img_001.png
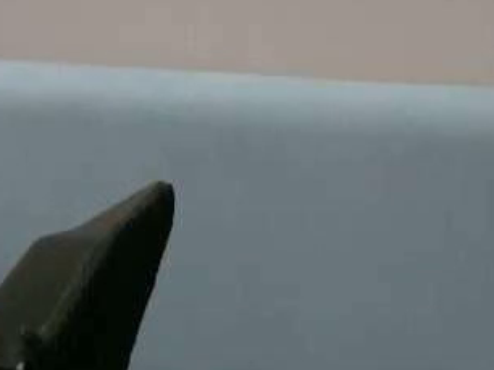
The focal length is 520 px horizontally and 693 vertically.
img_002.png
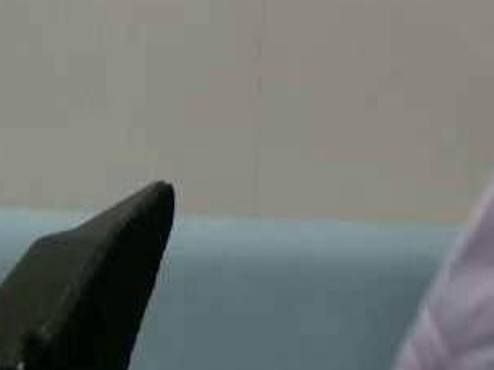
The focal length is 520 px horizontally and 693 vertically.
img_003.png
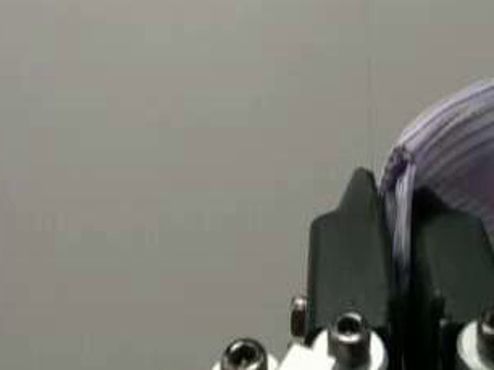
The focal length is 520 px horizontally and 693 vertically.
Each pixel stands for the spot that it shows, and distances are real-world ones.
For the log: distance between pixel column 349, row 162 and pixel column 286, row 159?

10 cm.

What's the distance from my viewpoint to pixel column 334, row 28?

90 cm.

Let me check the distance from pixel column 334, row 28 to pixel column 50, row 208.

50 cm.

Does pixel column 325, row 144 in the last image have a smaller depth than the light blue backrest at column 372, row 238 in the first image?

No.

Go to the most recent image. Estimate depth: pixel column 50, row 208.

83 cm.

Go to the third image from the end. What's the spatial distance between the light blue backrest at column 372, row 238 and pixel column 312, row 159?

11 cm.

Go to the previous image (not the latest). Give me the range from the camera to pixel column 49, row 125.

64 cm.

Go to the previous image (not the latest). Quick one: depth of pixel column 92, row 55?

65 cm.

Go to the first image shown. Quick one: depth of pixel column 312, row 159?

70 cm.

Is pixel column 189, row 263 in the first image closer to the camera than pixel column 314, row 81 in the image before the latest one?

No.

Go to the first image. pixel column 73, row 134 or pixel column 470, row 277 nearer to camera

Pixel column 470, row 277.

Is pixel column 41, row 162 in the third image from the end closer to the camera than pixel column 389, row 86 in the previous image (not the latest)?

No.

